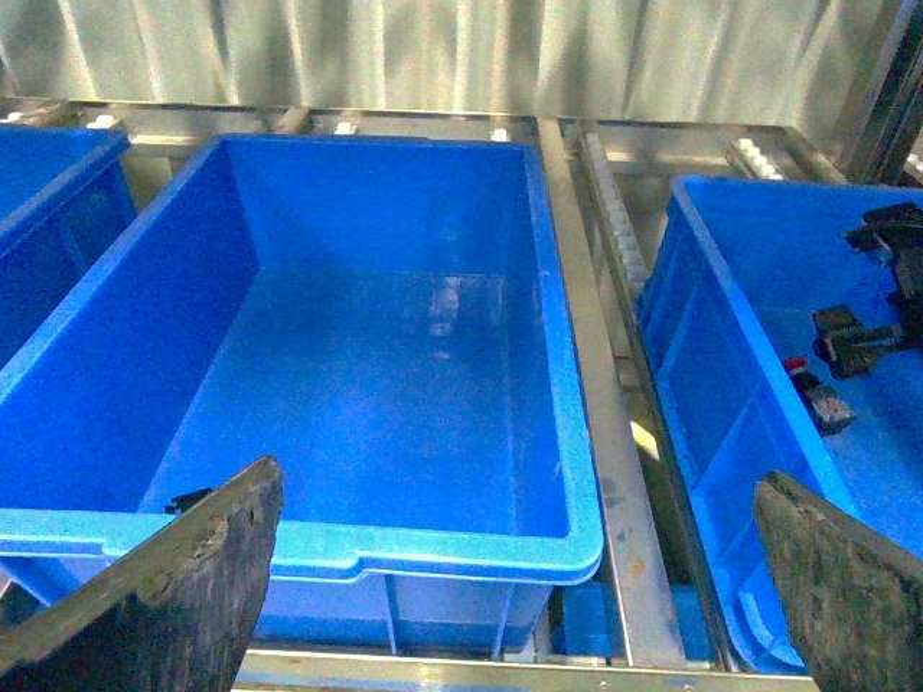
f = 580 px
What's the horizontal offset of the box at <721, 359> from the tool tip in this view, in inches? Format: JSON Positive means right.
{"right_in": 7.7}
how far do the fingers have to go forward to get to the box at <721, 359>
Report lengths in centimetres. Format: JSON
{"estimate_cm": 30.8}
